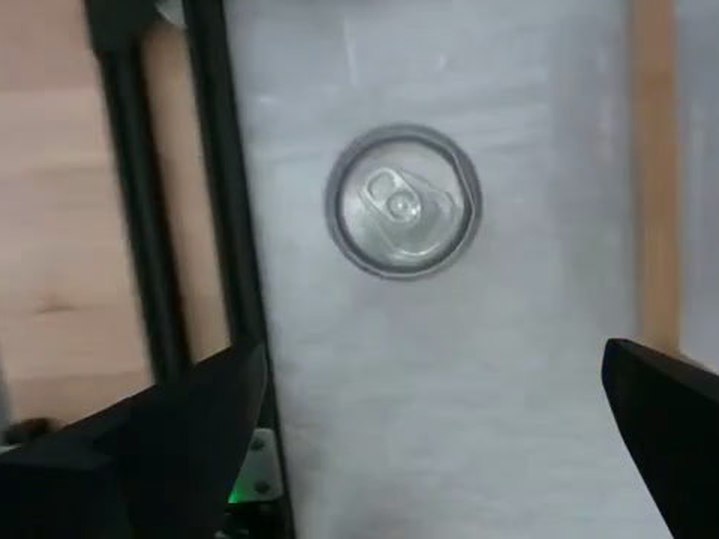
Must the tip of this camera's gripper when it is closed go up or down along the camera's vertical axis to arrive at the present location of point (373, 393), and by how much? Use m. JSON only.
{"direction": "down", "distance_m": 0.063}

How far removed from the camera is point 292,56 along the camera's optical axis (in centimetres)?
29.5

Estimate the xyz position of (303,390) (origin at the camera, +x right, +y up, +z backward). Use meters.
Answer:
(-0.038, -0.082, -0.330)

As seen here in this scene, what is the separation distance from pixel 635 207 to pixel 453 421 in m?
0.179

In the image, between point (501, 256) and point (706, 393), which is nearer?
point (706, 393)

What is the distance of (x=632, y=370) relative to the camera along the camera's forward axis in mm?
90

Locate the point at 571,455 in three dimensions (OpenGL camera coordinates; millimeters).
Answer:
(142, -125, -316)

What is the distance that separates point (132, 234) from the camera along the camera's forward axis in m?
0.305

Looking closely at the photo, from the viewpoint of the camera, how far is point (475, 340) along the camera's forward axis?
311 millimetres

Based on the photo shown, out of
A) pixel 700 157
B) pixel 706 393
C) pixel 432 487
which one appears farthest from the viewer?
pixel 432 487

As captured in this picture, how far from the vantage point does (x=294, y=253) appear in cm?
31.5

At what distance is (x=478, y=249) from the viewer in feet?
0.989

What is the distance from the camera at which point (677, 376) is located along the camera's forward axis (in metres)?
0.079

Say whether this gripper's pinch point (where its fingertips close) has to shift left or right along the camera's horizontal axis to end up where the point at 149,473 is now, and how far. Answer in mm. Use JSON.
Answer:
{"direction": "left", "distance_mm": 45}

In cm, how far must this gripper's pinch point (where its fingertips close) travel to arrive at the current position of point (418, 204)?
20.3

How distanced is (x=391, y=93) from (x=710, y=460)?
26.2 centimetres

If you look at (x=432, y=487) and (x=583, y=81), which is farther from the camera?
(x=432, y=487)

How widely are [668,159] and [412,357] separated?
19.7 cm

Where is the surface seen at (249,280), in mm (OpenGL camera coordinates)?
(-69, -7, -308)

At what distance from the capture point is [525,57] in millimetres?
280

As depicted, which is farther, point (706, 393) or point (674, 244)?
point (674, 244)

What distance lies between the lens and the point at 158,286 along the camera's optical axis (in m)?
0.311

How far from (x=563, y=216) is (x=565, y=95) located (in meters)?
0.072

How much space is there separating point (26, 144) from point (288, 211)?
0.554 ft

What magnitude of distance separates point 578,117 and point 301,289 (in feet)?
0.659

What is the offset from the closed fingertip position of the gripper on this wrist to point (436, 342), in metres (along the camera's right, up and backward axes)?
(0.035, -0.027, -0.206)

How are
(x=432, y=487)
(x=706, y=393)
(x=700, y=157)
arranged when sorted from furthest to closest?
(x=432, y=487) > (x=700, y=157) > (x=706, y=393)
